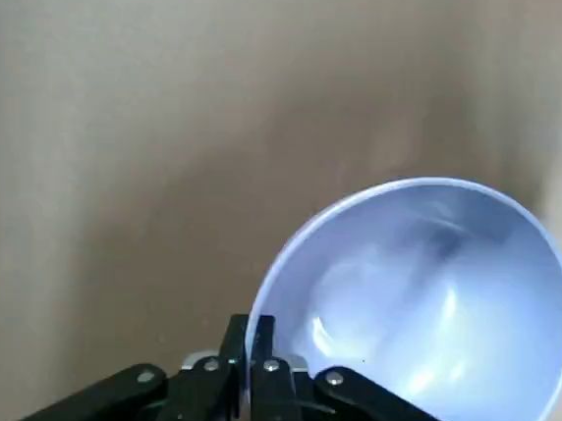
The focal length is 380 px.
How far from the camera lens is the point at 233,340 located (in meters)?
0.13

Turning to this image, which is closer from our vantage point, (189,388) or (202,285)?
(189,388)

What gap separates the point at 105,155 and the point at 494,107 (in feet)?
0.64

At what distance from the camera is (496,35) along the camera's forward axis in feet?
0.62

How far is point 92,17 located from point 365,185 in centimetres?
14.7

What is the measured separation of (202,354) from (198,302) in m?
0.08

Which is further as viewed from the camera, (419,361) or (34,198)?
(419,361)

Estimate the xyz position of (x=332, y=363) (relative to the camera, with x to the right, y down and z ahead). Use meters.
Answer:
(0.025, 0.076, 0.188)

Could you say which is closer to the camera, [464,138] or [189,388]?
[189,388]

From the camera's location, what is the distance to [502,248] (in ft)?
0.55

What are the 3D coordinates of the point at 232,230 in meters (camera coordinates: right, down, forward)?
(-0.024, 0.010, 0.187)

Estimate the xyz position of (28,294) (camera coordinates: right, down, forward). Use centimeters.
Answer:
(-12.1, 4.1, 17.9)

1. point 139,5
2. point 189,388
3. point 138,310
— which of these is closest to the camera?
point 189,388

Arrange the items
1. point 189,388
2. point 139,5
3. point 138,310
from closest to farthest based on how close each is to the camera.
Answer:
1. point 189,388
2. point 139,5
3. point 138,310

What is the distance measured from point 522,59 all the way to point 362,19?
86 millimetres

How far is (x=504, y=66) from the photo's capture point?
193mm

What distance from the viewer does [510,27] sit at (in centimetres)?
19.1

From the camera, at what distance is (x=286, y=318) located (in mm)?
175

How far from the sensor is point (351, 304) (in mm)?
188

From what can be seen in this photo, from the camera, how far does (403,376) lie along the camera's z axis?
0.631ft

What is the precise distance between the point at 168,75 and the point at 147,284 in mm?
100

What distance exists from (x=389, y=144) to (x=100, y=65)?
141mm

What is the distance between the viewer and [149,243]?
183mm
